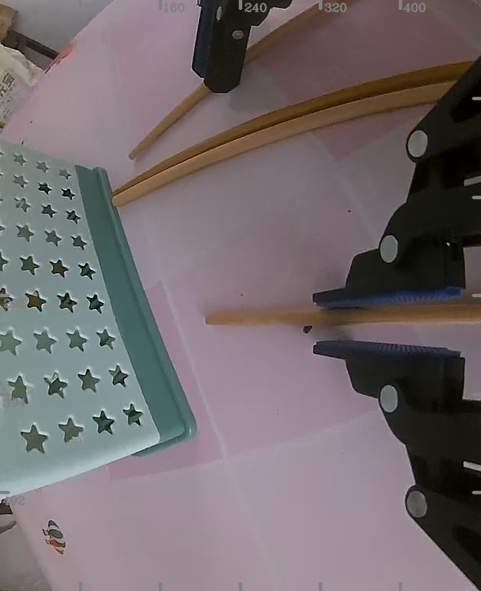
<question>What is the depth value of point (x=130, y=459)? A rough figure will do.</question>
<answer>About 18 cm</answer>
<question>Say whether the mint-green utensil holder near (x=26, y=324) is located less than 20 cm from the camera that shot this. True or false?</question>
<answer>True</answer>
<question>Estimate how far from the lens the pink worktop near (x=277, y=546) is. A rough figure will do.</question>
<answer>About 13 cm</answer>
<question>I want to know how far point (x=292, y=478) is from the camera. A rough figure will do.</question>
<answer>About 13 cm</answer>
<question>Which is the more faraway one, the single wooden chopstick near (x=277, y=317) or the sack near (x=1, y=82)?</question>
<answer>The sack</answer>
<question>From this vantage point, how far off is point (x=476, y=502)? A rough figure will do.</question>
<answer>About 5 cm</answer>
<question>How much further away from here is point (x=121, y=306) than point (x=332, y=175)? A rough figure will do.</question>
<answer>About 3 cm</answer>
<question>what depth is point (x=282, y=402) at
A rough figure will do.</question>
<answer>About 14 cm</answer>
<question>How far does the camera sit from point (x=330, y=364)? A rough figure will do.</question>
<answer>About 13 cm</answer>
